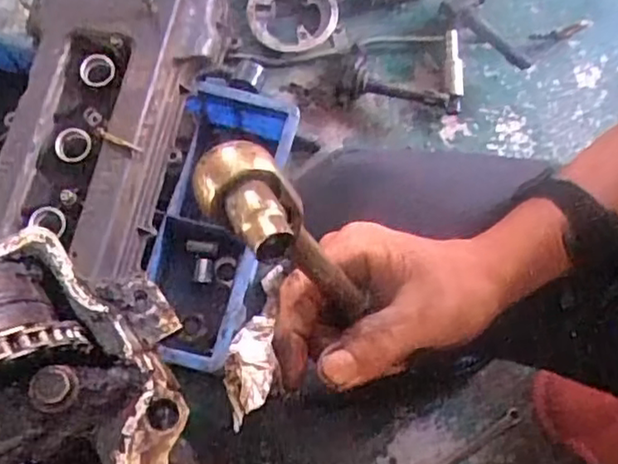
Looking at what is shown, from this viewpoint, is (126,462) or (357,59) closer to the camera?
(126,462)

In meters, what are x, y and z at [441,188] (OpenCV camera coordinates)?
(0.176, -0.059, 0.882)

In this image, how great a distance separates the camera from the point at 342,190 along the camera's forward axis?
87.7 centimetres

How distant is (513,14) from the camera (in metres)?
0.915

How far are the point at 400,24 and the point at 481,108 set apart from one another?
0.161 metres

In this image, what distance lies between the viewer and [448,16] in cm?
90.9

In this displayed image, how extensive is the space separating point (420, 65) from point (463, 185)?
0.559ft

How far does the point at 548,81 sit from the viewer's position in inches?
34.88

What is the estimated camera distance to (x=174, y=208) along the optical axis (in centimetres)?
73.8

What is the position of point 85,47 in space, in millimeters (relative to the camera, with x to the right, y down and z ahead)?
(-233, -191, 681)

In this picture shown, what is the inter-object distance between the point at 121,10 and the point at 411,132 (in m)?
0.397

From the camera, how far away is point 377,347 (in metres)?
0.283

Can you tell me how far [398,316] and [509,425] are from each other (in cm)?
54.1

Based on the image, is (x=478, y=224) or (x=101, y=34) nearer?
(x=101, y=34)

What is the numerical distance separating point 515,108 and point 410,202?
7.28 inches

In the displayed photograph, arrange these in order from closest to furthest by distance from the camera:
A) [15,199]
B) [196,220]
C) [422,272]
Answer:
[422,272], [15,199], [196,220]

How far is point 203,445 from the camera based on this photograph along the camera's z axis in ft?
2.411

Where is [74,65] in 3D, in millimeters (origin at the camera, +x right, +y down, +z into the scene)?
(-245, -174, 684)

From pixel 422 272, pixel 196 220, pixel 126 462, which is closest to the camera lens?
pixel 126 462

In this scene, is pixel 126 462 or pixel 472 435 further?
pixel 472 435

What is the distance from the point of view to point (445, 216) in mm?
888

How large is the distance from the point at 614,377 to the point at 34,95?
604 millimetres

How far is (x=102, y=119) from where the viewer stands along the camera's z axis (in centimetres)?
70.1
